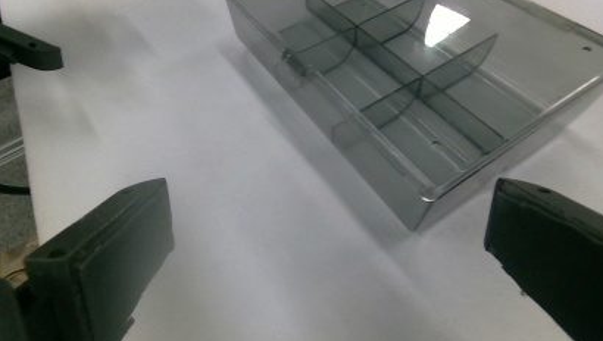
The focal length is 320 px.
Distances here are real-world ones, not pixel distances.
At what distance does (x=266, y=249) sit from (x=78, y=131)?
15.5 centimetres

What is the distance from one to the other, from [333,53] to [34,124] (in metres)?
0.213

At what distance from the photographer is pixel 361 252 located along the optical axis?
154 mm

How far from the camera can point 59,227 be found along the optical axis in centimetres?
17.4

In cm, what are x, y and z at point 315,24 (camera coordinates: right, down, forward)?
(1.1, -11.3, 24.5)

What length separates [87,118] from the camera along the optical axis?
21.6 centimetres

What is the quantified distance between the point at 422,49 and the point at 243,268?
7.35 inches

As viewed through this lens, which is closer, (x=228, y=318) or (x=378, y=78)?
(x=228, y=318)

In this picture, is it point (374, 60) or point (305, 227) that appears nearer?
point (305, 227)

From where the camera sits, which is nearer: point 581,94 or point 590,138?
point 581,94

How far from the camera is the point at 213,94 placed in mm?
218

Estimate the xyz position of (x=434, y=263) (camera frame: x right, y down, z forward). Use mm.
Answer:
(62, 43, 148)

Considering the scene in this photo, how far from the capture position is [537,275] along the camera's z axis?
7.3 cm

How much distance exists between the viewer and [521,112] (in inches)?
7.36

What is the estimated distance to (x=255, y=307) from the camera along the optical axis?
14.5 centimetres

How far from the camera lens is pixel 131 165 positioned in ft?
0.631

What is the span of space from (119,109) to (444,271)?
0.222 m
